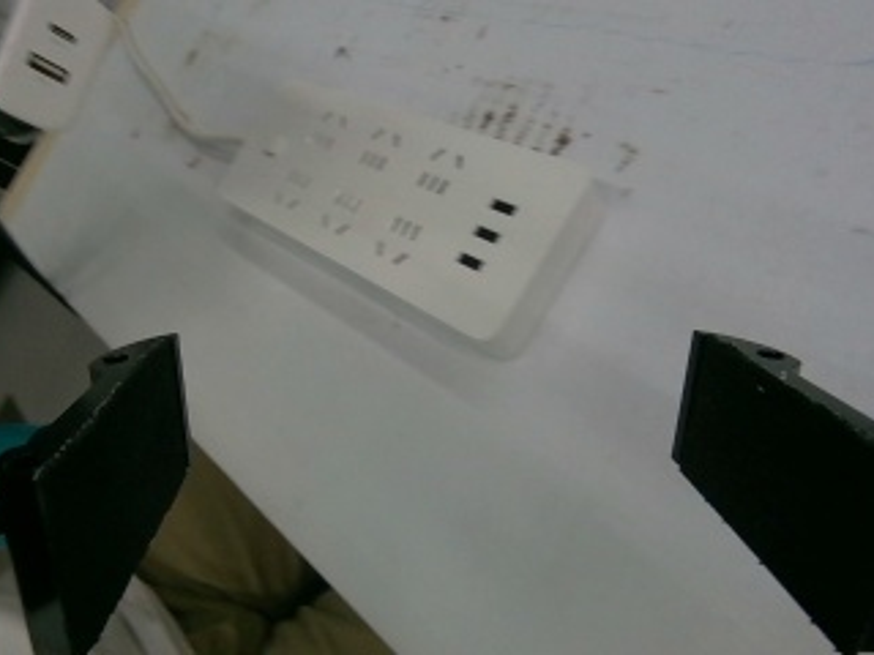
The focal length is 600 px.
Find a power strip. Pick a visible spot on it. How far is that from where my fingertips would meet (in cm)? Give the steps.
Where the fingertips would meet: at (415, 361), depth: about 11.2 cm
Power strip: at (454, 214), depth: about 27.2 cm
Ahead = object depth - fingertip depth = 27.2 - 11.2 = 16.0 cm
Right of the fingertips: about 3.1 cm
Down from the fingertips: about -5.8 cm
Straight-line distance = sqrt(ahead^2 + right^2 + down^2) = sqrt(16.0^2 + 3.1^2 + (-5.8)^2) = 17.3 cm
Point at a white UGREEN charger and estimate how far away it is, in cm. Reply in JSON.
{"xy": [47, 36], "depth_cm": 19.2}
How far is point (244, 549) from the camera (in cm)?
47.7
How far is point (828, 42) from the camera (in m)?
0.238
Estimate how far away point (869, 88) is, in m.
0.226
